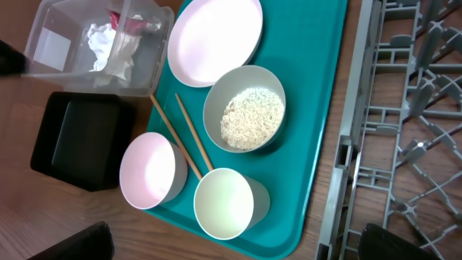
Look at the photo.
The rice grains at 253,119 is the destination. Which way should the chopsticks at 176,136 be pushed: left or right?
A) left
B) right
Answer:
B
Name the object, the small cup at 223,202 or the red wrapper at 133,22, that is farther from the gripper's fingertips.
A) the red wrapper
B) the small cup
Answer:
A
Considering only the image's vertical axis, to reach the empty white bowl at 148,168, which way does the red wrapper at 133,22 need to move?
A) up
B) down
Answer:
B
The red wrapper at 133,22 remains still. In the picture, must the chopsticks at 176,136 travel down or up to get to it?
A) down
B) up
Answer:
B
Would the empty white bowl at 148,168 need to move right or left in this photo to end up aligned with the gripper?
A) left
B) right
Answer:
B
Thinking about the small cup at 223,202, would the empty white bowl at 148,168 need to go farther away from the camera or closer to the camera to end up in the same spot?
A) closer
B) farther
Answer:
A
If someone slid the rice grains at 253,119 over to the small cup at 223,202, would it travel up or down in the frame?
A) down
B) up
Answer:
A
